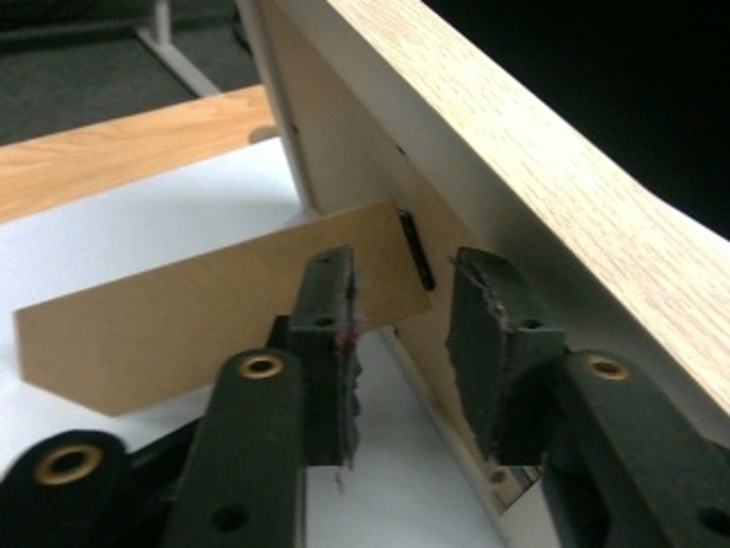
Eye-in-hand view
camera range to the spot at pixel (441, 405) ... 25.7 centimeters.
depth at the spot at pixel (480, 428) ... 8.8 centimeters.
distance to the spot at pixel (67, 371) minus distance to the spot at pixel (639, 293) ... 11.8 centimeters.
the spot at pixel (370, 521) depth value ... 22.2 centimeters.
camera-to-spot at pixel (181, 307) distance ... 19.9 centimeters.
3D dist the spot at pixel (181, 307) to the spot at pixel (480, 428) ... 14.7 centimeters.
